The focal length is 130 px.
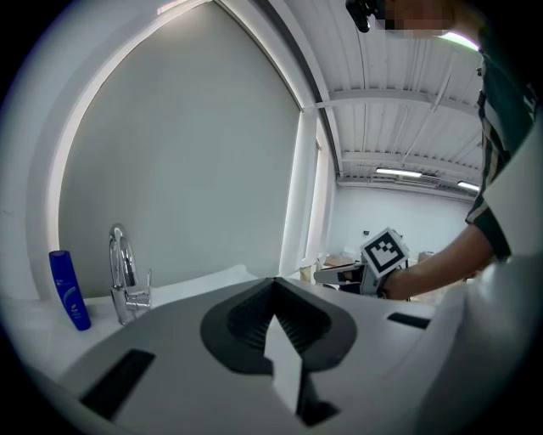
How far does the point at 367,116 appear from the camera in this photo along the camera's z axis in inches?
59.46

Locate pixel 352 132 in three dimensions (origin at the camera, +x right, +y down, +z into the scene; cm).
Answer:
(160.7, -167.4, 201.8)

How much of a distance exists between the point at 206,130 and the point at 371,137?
301.7 centimetres

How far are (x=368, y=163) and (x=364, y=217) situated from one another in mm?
1706

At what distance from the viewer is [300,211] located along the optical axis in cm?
133.1

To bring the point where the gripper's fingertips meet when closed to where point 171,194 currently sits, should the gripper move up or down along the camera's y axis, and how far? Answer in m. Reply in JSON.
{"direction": "up", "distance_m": 0.138}

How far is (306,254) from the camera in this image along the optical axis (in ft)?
7.51

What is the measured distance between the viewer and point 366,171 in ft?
10.53

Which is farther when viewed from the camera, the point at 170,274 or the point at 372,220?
the point at 372,220

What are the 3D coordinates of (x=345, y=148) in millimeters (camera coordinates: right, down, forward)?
(1750, -1628, 2558)

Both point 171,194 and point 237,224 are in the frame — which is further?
point 237,224

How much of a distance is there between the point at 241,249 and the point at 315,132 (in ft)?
5.41

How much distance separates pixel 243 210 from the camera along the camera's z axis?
77.7 cm

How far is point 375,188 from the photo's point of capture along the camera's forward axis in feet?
11.53

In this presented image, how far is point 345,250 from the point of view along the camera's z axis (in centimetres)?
375.7

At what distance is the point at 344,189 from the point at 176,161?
15.151 ft

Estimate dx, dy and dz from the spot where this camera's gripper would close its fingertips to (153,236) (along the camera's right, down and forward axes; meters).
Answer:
(-0.436, 0.018, 0.254)

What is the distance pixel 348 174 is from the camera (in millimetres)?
3715

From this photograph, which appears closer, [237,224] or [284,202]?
[237,224]

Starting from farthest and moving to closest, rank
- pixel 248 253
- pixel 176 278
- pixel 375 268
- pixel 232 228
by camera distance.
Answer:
1. pixel 248 253
2. pixel 232 228
3. pixel 176 278
4. pixel 375 268

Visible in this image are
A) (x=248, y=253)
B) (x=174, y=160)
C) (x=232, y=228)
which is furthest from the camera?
(x=248, y=253)

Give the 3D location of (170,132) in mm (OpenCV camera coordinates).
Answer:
(-386, -320, 355)

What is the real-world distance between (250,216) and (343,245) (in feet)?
13.19

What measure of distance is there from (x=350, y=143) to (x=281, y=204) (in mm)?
2500

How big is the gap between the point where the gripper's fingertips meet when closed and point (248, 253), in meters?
0.79

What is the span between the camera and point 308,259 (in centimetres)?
220.8

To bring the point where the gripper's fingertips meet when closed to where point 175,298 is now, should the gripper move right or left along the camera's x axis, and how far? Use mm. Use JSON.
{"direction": "left", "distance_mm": 307}
